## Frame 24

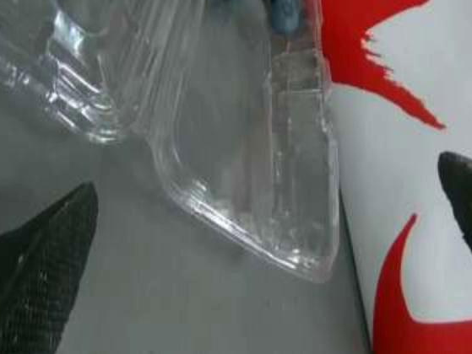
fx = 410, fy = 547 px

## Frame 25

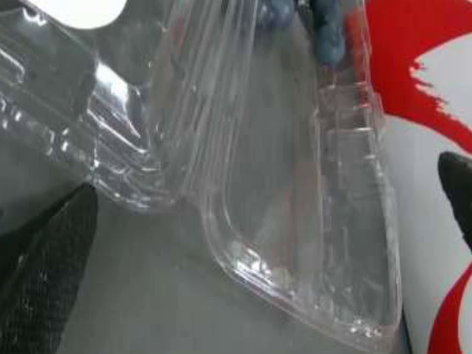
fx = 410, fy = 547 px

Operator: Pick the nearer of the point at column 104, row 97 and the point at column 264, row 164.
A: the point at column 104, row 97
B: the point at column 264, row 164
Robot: A
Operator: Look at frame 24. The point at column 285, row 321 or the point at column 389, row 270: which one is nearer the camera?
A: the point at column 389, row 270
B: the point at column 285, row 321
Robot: B
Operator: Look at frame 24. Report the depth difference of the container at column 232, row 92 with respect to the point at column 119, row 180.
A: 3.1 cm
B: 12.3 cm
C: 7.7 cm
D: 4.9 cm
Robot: C
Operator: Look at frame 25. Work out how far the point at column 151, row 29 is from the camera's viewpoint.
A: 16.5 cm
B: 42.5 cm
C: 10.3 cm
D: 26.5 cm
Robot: A
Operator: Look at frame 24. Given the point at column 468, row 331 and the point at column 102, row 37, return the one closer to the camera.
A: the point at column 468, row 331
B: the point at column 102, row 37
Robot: B
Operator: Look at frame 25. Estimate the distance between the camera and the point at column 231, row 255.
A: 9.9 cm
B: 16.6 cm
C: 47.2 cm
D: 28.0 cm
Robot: B
